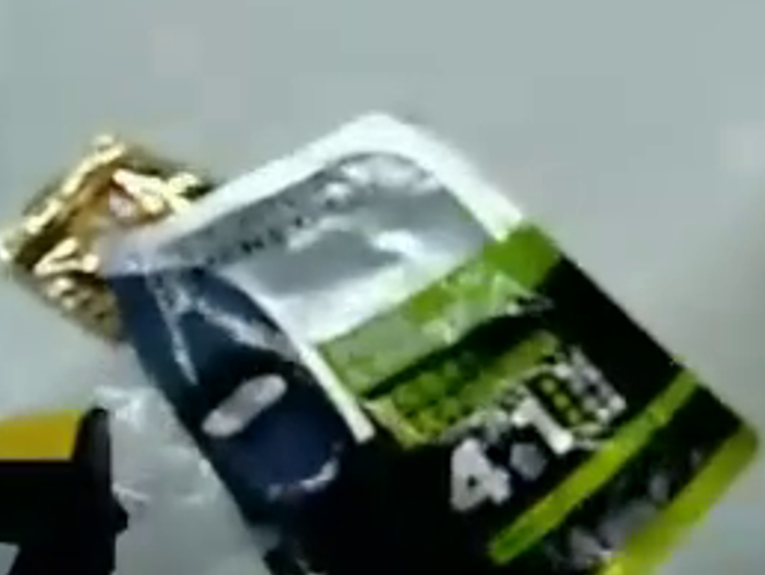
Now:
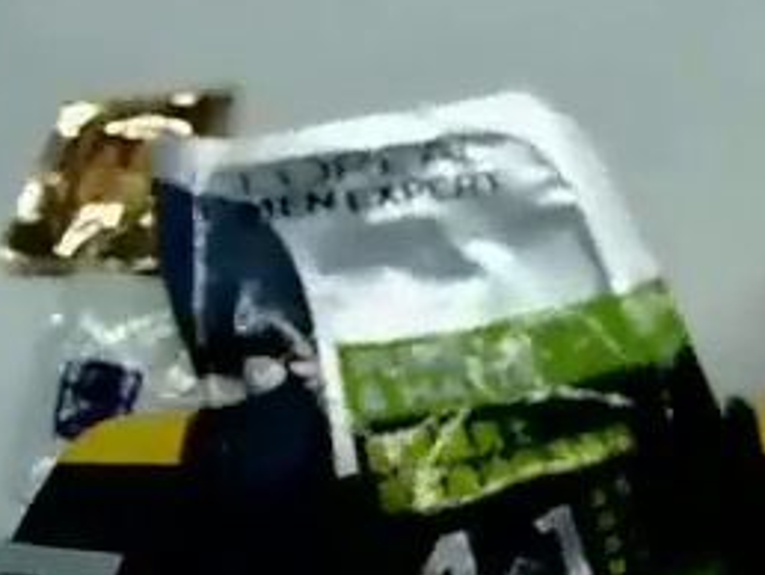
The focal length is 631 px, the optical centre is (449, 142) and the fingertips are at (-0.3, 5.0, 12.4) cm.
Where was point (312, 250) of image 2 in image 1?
[261, 282]
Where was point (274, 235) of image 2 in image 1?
[225, 282]
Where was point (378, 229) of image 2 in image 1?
[304, 251]
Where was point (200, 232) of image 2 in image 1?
[161, 298]
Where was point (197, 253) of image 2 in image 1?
[165, 314]
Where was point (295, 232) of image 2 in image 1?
[241, 274]
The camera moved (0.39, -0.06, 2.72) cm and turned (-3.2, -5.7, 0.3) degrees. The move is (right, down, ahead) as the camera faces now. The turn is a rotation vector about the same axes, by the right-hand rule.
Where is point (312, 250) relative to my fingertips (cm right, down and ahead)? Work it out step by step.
Match in image 1: (261, 282)
Lens distortion: too large to triangulate
Depth ≈ 13.1 cm
Right of the camera = (x − centre x) × depth ÷ focal length = (312 − 449) × 13.1 ÷ 631 = -2.8 cm
Down from the camera = (y − centre y) × depth ÷ focal length = (250 − 142) × 13.1 ÷ 631 = 2.2 cm
Offset = (right, down, depth) − fingertips = (-2.8, 2.2, 13.1) − (-0.3, 5.0, 12.4) = (-2.5, -2.8, 0.7) cm
Between the fingers? no
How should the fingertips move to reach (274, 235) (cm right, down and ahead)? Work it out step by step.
Match in image 1: (225, 282)
Lens distortion: too large to triangulate
Depth ≈ 14.1 cm
Right of the camera ≈ -4.0 cm
Down from the camera ≈ 2.2 cm
Offset = (right, down, depth) − fingertips = (-4.0, 2.2, 14.1) − (-0.3, 5.0, 12.4) = (-3.7, -2.8, 1.7) cm
Between the fingers? no
